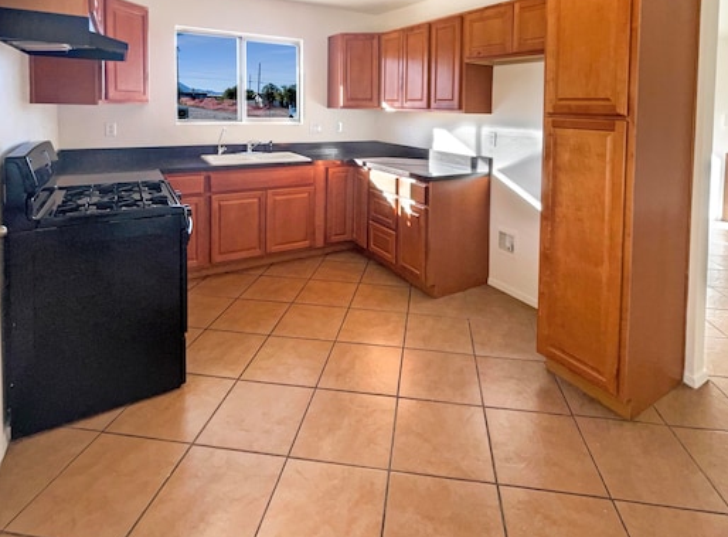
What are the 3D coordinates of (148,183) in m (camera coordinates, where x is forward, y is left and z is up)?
(3.11, 1.19, 0.47)

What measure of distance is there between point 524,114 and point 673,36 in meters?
1.49

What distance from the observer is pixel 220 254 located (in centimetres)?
445

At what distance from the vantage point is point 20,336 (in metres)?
2.25

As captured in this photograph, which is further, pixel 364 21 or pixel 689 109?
pixel 364 21

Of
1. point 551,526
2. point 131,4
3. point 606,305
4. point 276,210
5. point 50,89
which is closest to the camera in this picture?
point 551,526

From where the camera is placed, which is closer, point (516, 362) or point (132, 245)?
point (132, 245)

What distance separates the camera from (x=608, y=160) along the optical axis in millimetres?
2377

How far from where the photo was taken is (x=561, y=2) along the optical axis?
2502 mm

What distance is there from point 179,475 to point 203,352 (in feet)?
3.74

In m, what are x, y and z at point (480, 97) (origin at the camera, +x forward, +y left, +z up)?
(4.05, -0.85, 1.25)

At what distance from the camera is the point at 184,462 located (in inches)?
84.7

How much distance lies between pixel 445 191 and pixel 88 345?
2.54 m

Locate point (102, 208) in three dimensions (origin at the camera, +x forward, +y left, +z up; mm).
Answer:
(2438, 1131, 258)

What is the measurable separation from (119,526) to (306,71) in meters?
4.35

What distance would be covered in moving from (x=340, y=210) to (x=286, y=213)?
1.76 ft

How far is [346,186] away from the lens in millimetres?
5010

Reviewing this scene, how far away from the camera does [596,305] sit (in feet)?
8.31

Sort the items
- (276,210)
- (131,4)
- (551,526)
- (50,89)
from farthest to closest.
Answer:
(276,210), (131,4), (50,89), (551,526)

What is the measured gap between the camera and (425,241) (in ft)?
13.2

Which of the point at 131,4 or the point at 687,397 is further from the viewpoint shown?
the point at 131,4

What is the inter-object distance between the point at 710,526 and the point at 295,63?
4758 mm

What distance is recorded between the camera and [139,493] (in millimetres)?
1966
